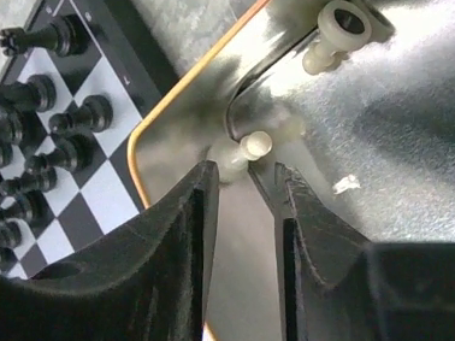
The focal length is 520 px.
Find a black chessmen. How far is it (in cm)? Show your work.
Location: (63, 37)
Opposite edges: (2, 47), (86, 32)
Size in the image = √((86 - 2)² + (47 - 32)²) = 85 px
Actual size ≈ 3.3 cm
Depth = focal length · actual size / size in the image = 520 · 3.3 / 85 = 20.2 cm
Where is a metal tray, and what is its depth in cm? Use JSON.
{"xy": [378, 125], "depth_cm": 15.9}
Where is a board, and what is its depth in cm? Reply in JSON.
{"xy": [123, 71], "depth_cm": 20.5}
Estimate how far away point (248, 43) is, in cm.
13.8
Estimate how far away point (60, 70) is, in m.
0.232
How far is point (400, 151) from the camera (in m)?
0.157
